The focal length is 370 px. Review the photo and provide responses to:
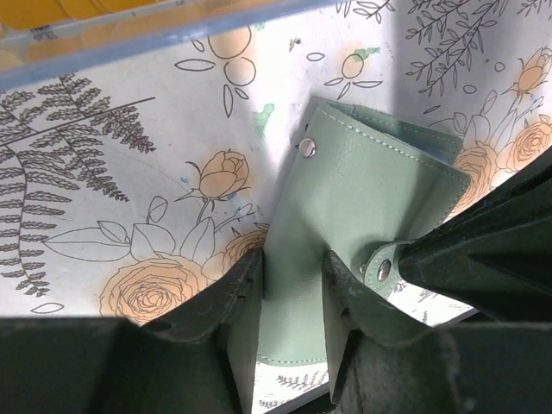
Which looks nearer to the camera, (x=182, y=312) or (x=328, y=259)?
(x=182, y=312)

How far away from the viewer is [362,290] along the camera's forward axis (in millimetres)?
99

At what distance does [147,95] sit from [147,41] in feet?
0.047

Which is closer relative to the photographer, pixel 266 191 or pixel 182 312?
pixel 182 312

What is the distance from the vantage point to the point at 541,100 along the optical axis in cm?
16.4

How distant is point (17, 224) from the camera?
116 millimetres

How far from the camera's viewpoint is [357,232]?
0.146 m

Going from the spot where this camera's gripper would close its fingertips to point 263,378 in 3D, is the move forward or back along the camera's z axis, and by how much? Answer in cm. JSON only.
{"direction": "forward", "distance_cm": 4.8}

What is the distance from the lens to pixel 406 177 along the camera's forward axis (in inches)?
5.56

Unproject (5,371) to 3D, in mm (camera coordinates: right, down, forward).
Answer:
(-23, 14, 32)

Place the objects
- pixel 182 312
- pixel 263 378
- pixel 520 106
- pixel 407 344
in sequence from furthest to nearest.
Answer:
1. pixel 263 378
2. pixel 520 106
3. pixel 182 312
4. pixel 407 344

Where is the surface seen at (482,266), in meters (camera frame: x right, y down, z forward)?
(0.073, 0.021, 0.126)

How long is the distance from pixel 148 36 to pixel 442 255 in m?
0.120

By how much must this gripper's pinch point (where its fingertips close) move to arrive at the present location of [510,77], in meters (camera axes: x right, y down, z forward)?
(0.093, -0.075, 0.002)

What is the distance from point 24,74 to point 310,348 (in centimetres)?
14.3

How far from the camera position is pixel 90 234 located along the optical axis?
0.125m

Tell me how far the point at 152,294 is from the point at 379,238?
3.66 inches

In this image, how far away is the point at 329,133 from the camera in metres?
0.128

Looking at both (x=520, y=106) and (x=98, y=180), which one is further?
(x=520, y=106)

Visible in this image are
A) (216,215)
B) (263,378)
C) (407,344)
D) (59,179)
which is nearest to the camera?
(407,344)

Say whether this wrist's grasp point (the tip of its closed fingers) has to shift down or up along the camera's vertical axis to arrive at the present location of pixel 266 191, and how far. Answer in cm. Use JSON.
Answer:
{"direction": "up", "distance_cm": 2.6}

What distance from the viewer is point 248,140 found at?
12.7cm

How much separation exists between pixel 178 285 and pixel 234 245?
0.027 metres

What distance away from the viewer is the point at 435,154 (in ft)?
0.512

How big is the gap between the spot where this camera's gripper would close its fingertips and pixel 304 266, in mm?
7

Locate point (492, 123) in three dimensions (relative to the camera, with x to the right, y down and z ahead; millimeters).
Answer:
(98, -38, 161)
